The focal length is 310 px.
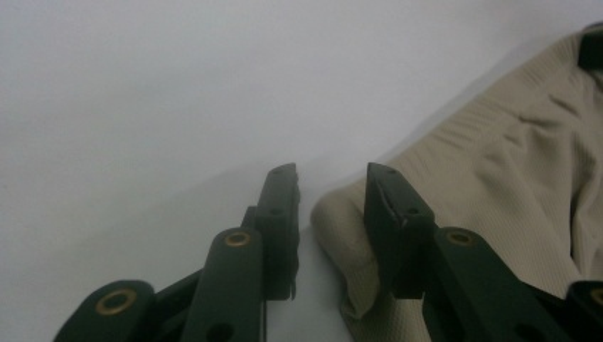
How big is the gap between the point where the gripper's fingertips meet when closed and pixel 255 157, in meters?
0.035

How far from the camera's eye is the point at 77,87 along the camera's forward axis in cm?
12.2

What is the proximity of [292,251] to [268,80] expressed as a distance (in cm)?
9.8

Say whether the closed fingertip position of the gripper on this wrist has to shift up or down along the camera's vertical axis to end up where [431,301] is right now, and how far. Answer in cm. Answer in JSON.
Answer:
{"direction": "down", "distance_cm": 2.3}

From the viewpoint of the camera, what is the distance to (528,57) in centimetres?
23.8

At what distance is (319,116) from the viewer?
5.89 inches

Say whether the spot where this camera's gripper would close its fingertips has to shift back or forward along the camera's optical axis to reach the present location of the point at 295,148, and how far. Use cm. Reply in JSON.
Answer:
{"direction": "forward", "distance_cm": 2.3}

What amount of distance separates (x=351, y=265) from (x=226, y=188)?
56mm

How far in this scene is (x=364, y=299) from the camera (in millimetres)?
89

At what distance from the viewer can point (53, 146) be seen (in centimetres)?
10.9

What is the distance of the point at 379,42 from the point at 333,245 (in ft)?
0.484

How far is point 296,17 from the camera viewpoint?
182 mm

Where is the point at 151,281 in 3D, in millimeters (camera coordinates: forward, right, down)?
(97, -48, 35)

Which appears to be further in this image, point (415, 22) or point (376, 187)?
point (415, 22)

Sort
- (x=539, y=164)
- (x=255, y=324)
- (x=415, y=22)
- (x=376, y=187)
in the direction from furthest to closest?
1. (x=415, y=22)
2. (x=539, y=164)
3. (x=376, y=187)
4. (x=255, y=324)

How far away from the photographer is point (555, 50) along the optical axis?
221mm

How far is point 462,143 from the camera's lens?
0.158 metres

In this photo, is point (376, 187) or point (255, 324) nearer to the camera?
point (255, 324)

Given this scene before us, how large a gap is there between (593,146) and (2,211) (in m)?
0.291

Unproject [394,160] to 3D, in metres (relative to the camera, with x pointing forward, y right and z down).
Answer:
(0.137, 0.041, -0.005)

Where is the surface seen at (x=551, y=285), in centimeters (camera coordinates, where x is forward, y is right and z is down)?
(12.1, 9.9, 4.5)

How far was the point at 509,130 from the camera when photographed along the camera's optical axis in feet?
0.581

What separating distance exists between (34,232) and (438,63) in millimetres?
220

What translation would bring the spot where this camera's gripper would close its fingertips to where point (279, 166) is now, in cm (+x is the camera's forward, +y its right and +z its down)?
(1.3, -1.9, -1.0)

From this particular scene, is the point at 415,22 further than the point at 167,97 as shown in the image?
Yes

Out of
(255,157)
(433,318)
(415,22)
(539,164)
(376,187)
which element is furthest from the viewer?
(415,22)

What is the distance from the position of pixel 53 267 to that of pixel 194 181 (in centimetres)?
4.9
